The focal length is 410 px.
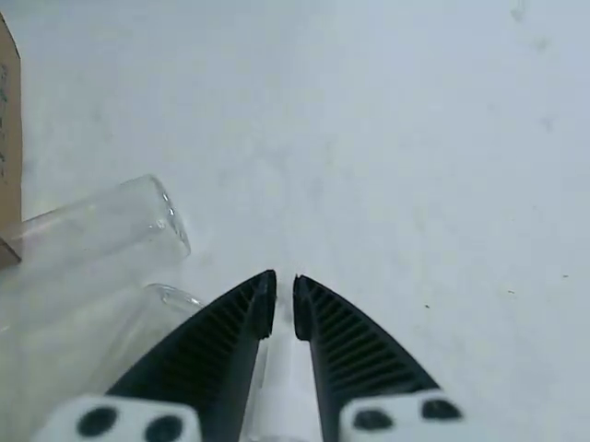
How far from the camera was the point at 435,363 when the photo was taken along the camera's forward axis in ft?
0.64

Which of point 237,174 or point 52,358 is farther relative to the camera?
point 237,174

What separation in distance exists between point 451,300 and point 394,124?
0.13 meters

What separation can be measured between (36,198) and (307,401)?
0.17 meters

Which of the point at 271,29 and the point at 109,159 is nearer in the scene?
the point at 109,159

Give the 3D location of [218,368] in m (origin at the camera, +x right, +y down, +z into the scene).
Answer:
(-0.018, 0.032, 0.091)

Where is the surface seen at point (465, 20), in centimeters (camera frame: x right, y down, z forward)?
(14.5, -17.9, 37.2)

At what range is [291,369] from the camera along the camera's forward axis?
187mm

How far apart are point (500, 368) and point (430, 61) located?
0.24 m

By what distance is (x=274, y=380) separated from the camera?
184 mm

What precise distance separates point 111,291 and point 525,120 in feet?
0.96

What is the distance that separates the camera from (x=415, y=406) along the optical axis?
0.08 metres

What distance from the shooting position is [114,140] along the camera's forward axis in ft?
0.83

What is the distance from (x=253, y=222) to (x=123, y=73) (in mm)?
154

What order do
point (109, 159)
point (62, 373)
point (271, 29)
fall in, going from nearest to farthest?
point (62, 373)
point (109, 159)
point (271, 29)

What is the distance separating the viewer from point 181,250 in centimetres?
21.4

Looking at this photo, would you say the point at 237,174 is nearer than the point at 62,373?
No

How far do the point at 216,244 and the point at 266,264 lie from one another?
0.03 meters

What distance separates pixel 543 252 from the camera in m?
0.24

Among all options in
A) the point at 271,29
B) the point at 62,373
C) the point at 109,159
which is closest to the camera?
the point at 62,373

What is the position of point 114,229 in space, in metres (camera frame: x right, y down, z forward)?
(-0.098, 0.004, 0.216)

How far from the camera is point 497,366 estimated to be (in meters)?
0.20

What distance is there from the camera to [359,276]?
0.708ft
